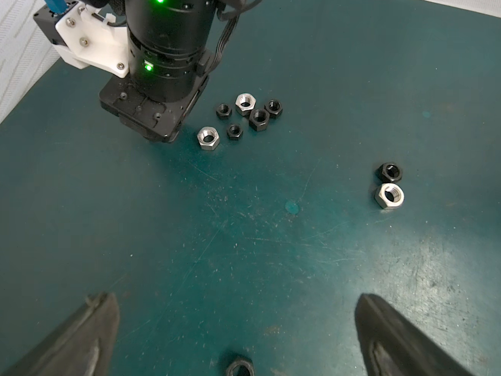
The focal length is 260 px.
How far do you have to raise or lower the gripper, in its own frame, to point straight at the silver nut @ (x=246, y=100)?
Up by 0.9 cm

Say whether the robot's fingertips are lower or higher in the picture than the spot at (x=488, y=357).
Higher

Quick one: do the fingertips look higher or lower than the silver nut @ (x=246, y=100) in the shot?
Lower

